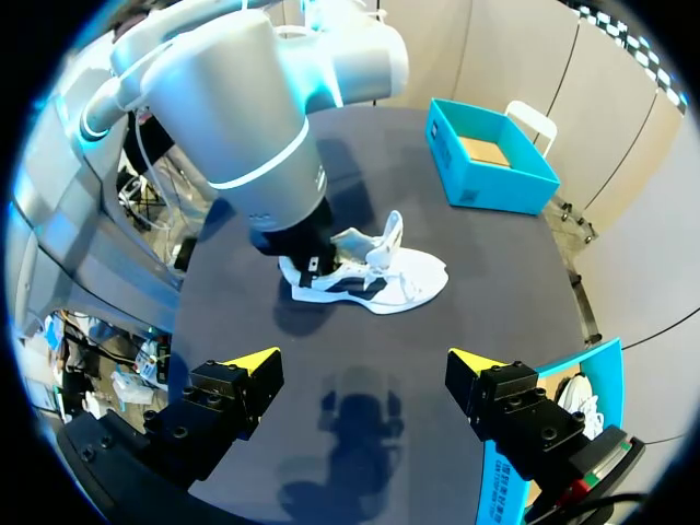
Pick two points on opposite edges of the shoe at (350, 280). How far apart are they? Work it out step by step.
True size ≈ 23.6 cm
Edges: (300, 300), (422, 252)
Size in the image = √((422 − 300)² + (300 − 252)²) = 131 px
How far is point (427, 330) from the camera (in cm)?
39.2
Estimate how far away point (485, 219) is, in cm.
51.4
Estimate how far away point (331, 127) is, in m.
0.698
